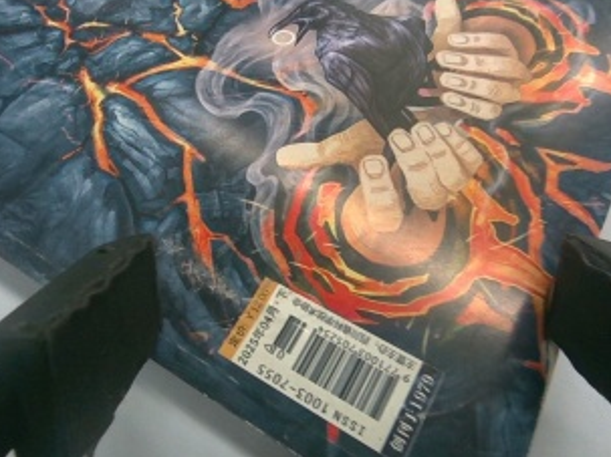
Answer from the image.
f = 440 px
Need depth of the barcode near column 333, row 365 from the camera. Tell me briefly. Roughly 8.5 cm from the viewpoint.
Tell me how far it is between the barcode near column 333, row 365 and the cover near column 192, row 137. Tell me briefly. Close to 6.4 cm.
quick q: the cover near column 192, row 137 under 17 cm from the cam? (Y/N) Y
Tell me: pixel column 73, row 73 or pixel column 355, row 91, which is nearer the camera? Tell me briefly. Pixel column 355, row 91, by the look of it.
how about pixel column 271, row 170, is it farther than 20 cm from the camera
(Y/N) N
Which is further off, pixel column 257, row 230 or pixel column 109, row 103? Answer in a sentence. I think pixel column 109, row 103.
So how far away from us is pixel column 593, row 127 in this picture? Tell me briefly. Approximately 10.3 cm.
